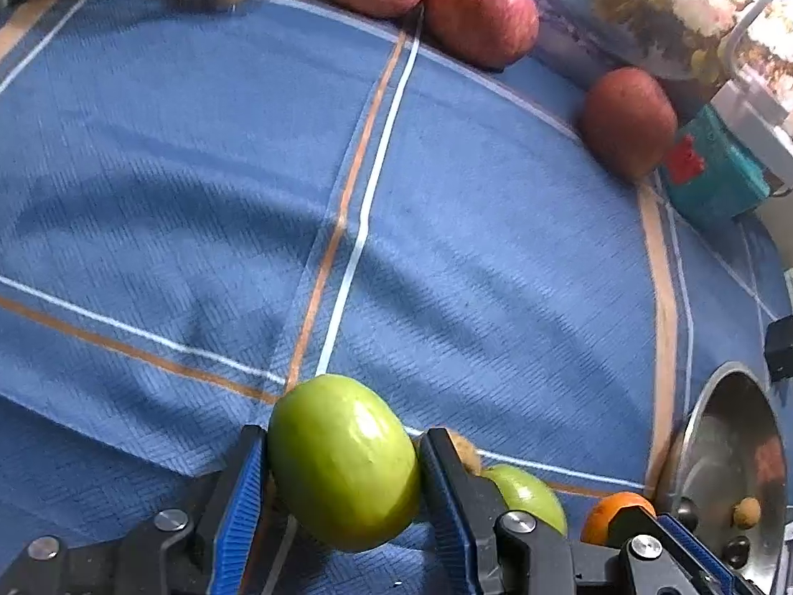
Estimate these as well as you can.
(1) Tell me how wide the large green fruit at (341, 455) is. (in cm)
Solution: The span of the large green fruit at (341, 455) from edge to edge is 3.8 centimeters.
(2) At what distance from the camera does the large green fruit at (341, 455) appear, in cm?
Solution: The distance between the lens and the large green fruit at (341, 455) is 10.6 centimeters.
